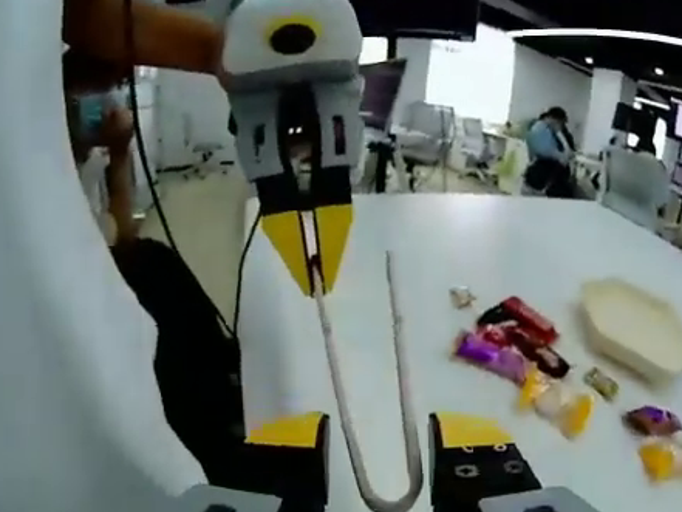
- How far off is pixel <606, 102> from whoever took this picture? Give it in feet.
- 12.7 ft
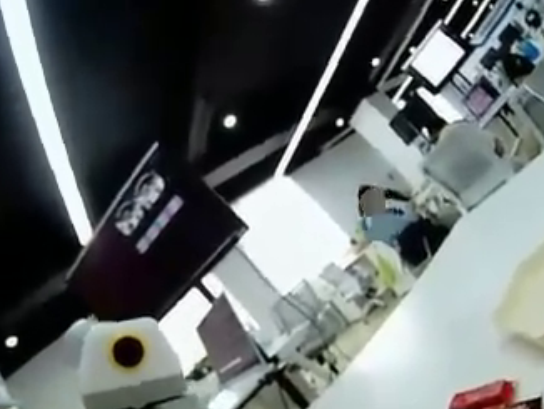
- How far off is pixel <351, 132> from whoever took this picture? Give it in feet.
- 23.0 ft
